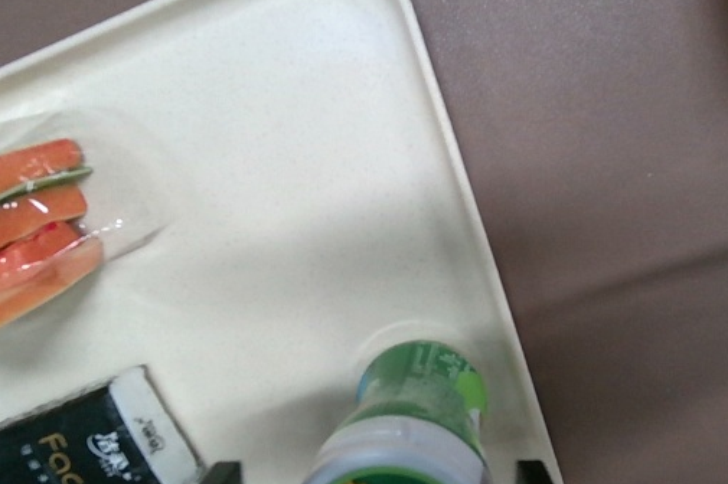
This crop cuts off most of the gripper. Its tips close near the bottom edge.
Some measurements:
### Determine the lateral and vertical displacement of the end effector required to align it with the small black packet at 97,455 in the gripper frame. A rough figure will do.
left 12 centimeters, down 2 centimeters

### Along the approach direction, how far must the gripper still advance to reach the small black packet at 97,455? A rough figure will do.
6 centimeters

